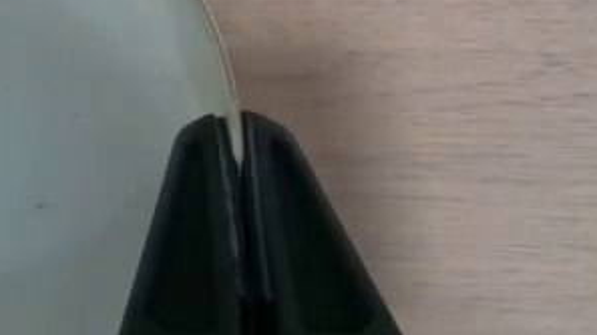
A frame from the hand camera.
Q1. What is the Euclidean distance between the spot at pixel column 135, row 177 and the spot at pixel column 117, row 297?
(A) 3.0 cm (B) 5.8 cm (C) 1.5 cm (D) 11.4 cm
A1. (A)

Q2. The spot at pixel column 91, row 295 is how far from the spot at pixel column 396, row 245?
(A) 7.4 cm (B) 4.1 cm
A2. (A)

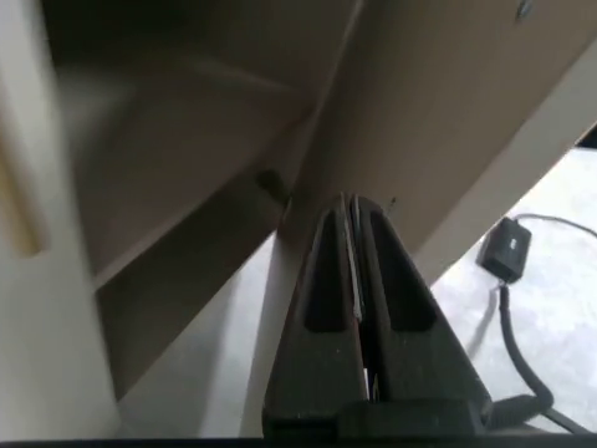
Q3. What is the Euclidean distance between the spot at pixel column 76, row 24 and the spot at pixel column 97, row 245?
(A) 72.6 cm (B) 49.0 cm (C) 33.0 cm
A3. (C)

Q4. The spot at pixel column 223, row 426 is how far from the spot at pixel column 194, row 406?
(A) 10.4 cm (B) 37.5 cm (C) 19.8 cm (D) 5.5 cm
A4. (D)

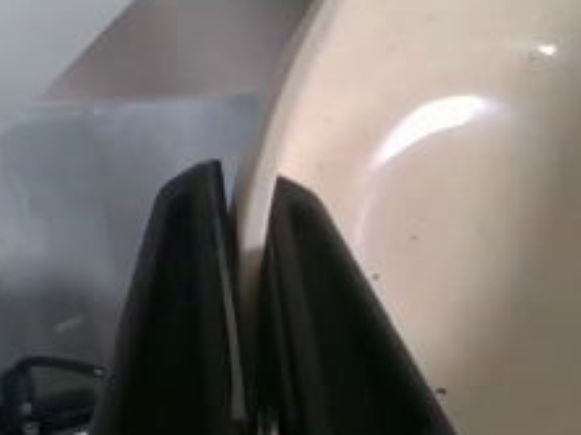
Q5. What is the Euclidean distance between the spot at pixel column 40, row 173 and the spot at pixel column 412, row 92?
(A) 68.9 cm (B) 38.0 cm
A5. (A)

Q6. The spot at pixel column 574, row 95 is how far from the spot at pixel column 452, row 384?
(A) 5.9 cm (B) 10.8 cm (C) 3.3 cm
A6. (A)

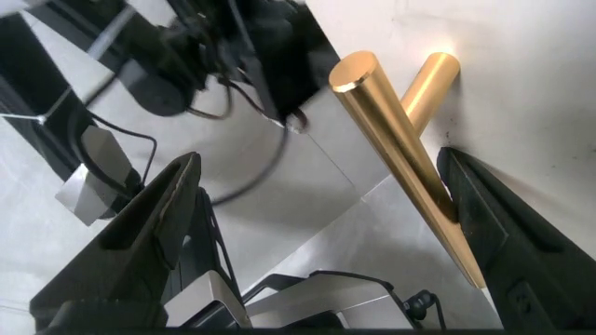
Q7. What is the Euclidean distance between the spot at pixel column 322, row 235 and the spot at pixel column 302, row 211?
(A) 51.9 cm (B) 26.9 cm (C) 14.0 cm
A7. (C)

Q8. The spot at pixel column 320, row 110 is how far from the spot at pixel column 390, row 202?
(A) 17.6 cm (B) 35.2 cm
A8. (B)

